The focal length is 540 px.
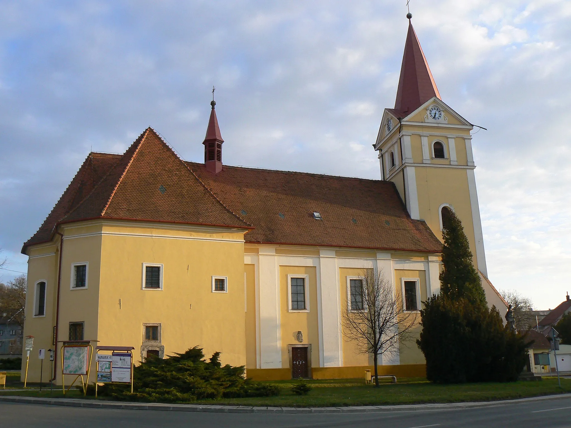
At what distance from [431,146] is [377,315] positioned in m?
16.1

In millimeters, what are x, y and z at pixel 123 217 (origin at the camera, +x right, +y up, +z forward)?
(-7129, -166, 23641)

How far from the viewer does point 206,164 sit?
3347 centimetres

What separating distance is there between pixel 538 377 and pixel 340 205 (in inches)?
582

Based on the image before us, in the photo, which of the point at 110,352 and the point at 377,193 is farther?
the point at 377,193

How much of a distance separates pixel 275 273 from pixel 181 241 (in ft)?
21.1

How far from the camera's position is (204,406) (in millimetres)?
16453

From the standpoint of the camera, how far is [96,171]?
92.2ft

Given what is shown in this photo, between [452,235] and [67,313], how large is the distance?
21.6 metres

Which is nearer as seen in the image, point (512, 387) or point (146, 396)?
point (146, 396)

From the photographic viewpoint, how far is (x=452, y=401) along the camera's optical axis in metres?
18.7

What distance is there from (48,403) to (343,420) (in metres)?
9.87

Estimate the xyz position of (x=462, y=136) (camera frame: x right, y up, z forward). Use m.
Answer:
(12.70, 5.53, 38.41)

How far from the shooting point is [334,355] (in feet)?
96.8

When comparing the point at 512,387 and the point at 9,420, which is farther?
the point at 512,387

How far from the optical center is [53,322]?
25.7m

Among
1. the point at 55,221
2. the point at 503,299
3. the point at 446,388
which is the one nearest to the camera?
the point at 446,388

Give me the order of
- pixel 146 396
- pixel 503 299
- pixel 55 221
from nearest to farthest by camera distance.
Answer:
pixel 146 396, pixel 55 221, pixel 503 299

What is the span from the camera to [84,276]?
2362cm

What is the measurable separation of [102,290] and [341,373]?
546 inches

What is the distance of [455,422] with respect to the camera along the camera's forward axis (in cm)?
1359

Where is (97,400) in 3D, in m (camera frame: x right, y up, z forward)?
(-6.23, -6.16, 17.72)

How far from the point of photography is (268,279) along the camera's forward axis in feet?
94.7
